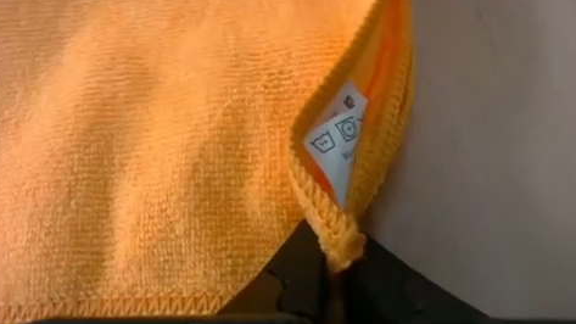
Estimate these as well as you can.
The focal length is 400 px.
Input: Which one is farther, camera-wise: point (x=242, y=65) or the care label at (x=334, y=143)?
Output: point (x=242, y=65)
